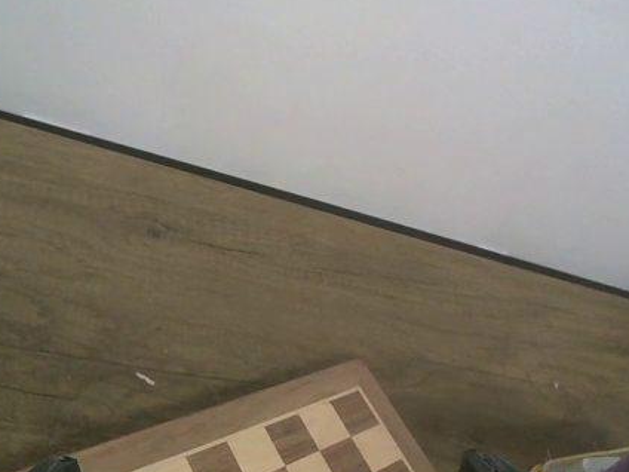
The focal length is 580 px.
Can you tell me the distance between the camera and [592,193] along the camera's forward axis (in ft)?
2.35

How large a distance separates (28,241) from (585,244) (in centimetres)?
66.7

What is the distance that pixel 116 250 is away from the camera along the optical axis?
1.531 ft

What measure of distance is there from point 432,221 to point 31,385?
496mm

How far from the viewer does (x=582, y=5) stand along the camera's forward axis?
1.784 feet

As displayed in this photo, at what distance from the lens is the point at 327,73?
558mm

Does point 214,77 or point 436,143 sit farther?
point 436,143

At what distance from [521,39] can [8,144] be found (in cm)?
47.0

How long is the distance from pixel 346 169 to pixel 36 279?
34.7 cm

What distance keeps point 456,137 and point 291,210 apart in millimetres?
189

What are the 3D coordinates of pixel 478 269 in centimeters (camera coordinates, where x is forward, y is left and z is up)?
(68.9, -18.9, -4.0)

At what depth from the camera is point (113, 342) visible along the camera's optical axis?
1.336ft

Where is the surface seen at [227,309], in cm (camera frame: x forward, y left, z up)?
(47.7, 7.2, -6.1)

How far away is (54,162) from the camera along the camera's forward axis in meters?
0.50

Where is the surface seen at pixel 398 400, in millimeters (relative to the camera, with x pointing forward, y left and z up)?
(494, -71, -140)

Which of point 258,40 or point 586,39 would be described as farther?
point 586,39

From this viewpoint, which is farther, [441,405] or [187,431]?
[441,405]

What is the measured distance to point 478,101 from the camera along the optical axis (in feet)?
1.98

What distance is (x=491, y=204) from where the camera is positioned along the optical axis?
70.7 cm

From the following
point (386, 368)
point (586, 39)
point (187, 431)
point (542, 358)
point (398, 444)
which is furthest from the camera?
point (542, 358)

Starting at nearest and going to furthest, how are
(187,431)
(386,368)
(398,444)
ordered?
1. (187,431)
2. (398,444)
3. (386,368)

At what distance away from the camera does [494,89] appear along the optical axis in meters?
0.59

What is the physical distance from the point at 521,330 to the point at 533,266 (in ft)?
0.56
